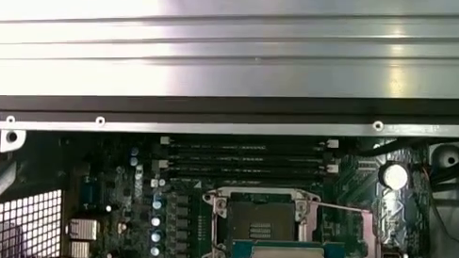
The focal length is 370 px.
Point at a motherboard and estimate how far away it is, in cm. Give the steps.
Pixel: (160, 212)
Edges: (68, 228), (428, 236)
Span in pixels = sqrt((428 - 68)**2 + (236 - 228)**2) = 360 px
Real span ~ 30.5 cm
Depth = focal length * real span / span in pixels = 370 * 30.5 / 360 = 31.3 cm
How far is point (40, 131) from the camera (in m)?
0.20
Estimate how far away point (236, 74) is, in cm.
35.6
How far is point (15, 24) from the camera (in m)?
0.38
